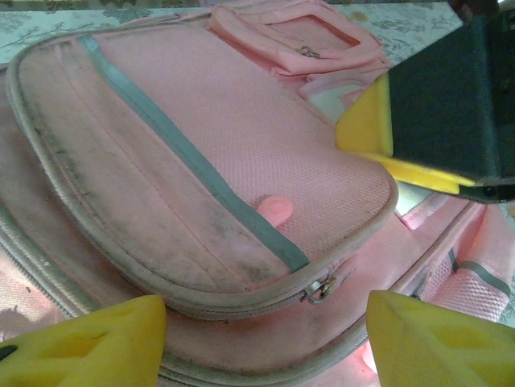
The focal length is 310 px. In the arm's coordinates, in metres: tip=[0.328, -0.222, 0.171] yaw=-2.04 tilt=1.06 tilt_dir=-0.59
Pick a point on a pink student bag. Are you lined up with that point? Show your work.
Pink student bag: at (174, 168)
Going straight down, the gripper lands at: (255, 321)
Offset right in the picture ≈ -0.037 m
Offset up in the picture ≈ 0.062 m
Picture right, in the arm's axes = (cos(yaw), sin(yaw)) = (cos(-2.04), sin(-2.04)) = (-0.452, -0.892)
Picture up, in the arm's axes = (-sin(yaw), cos(yaw)) = (0.892, -0.452)
Move = offset right · picture right + offset up · picture up = -0.037 · (-0.452, -0.892) + 0.062 · (0.892, -0.452) = (0.072, 0.005) m
Target = tip + move = (0.328, -0.222) + (0.072, 0.005) = (0.400, -0.217) m
Length of the move = √(0.072² + 0.005²) = 0.072 m
Lined up (within 0.02 m)? 0.072 ≥ 0.02, so no
